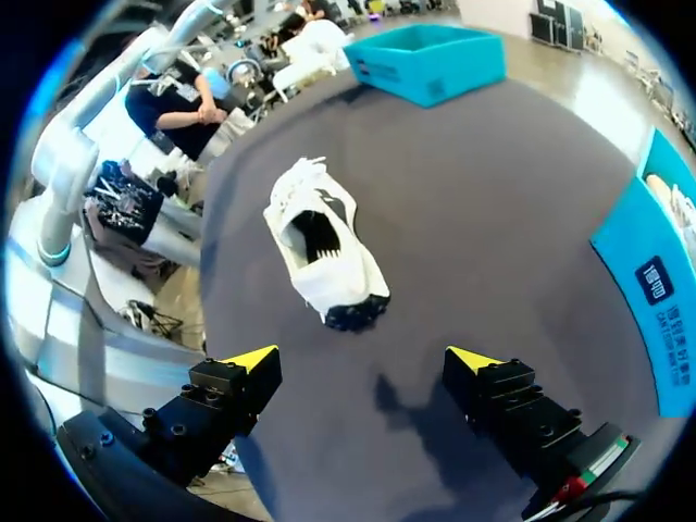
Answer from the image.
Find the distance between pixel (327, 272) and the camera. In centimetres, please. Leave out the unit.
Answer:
19.3
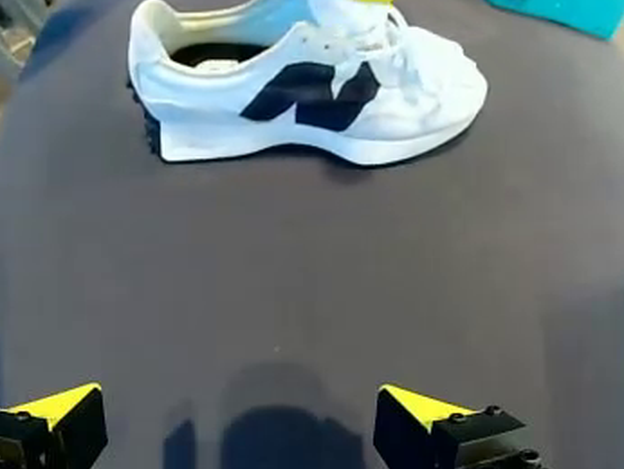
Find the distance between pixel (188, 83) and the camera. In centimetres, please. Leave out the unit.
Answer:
22.5
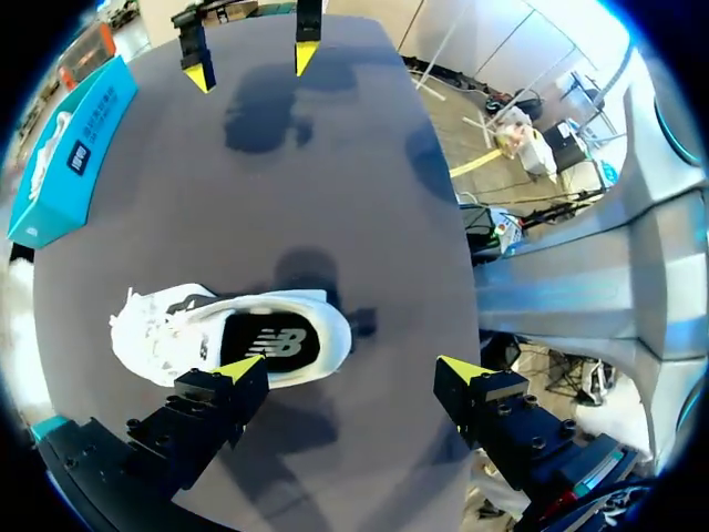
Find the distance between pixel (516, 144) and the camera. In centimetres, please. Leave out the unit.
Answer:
133.3
